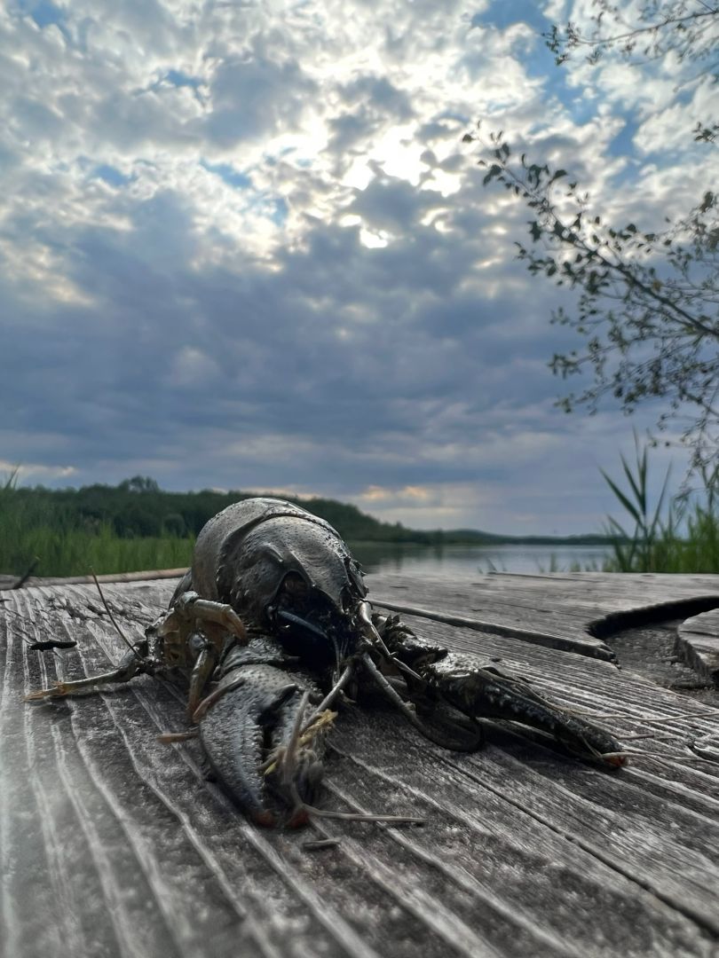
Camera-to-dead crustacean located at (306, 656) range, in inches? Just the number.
6.1

